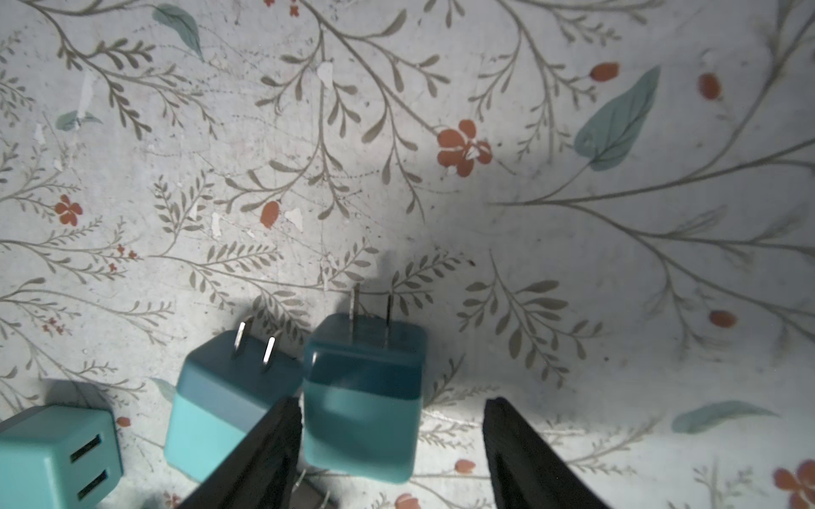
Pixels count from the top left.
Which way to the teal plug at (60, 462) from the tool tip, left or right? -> left
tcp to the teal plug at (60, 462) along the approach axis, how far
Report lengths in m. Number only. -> 0.009
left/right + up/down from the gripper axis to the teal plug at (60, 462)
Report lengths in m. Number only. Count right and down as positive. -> (-0.148, 0.046)
